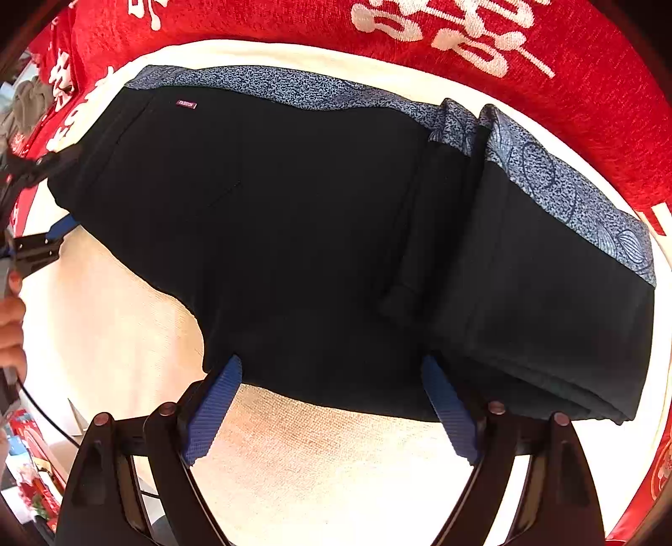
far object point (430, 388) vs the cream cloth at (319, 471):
cream cloth at (319, 471)
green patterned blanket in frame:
no
